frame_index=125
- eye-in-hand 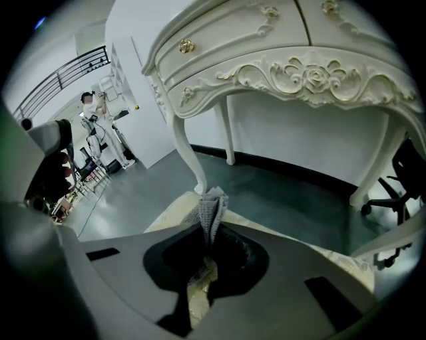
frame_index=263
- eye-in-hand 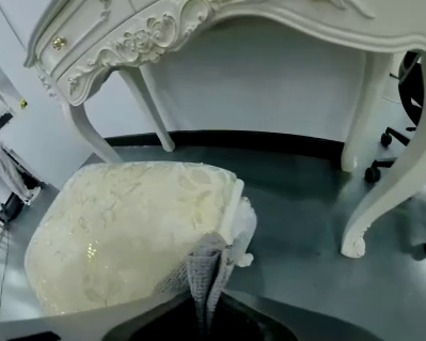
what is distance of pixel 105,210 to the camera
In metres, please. 0.17 meters.
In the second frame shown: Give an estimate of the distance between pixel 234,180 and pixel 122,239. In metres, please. 0.13 meters.
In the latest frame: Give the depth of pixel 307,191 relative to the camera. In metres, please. 0.59 meters.
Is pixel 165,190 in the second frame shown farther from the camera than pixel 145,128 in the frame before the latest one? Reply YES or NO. NO.
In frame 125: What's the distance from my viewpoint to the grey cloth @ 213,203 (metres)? 0.11 meters.
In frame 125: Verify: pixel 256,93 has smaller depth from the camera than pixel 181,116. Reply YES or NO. NO.
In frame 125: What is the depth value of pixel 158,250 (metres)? 0.05 meters.
